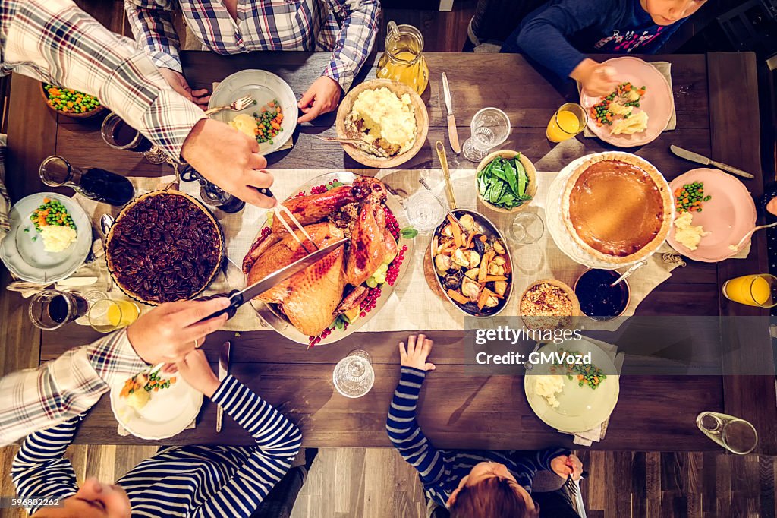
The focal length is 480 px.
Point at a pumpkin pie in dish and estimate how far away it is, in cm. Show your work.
Pixel: (618, 207)
Edge pixels: (581, 162), (652, 252)
Apparent size = √((652 − 581)² + (252 − 162)²) = 115 px
Physical size ≈ 27.4 cm
Distance from the camera = focal length × physical size / apparent size = 480 × 27.4 / 115 = 114.4 cm
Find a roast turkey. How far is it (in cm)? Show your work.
Pixel: (333, 268)
Edge pixels: (279, 307), (383, 184)
Apparent size = √((383 − 279)² + (307 − 184)²) = 161 px
Physical size ≈ 39.9 cm
Distance from the camera = focal length × physical size / apparent size = 480 × 39.9 / 161 = 119.0 cm
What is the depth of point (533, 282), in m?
1.260
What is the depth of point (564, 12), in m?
1.327
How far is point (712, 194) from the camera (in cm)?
125.1
